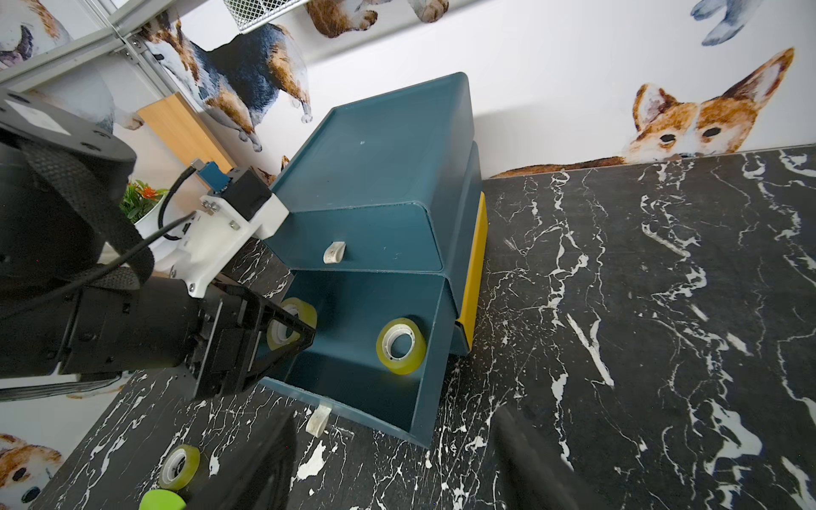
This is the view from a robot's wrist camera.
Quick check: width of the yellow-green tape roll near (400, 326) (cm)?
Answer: The yellow-green tape roll near (400, 326): about 4.8 centimetres.
